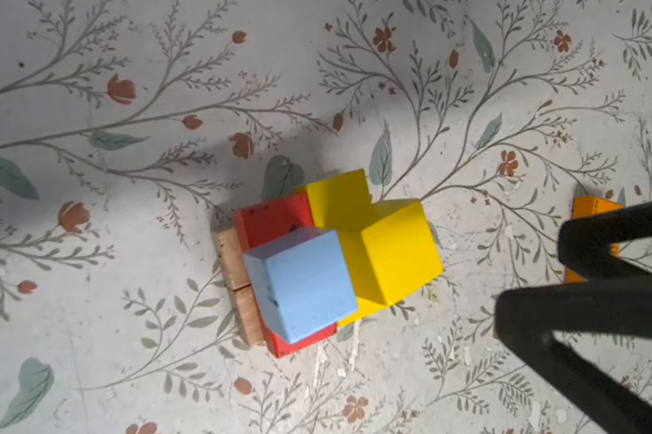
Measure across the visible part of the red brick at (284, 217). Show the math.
Physical span: about 3.2 cm
Endpoints: (238, 232), (310, 210)
Span in the image = sqrt((310 - 238)^2 + (232 - 210)^2) = 75 px
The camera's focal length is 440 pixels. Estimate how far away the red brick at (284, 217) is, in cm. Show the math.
Distance from the camera = focal length * physical span / span in the image = 440 * 3.2 / 75 = 18.8 cm
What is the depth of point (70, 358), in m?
0.18
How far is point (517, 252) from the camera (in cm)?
27.3
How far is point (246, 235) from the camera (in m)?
0.18
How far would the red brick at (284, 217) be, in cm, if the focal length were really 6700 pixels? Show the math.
Distance from the camera = focal length * physical span / span in the image = 6700 * 3.2 / 75 = 285.9 cm
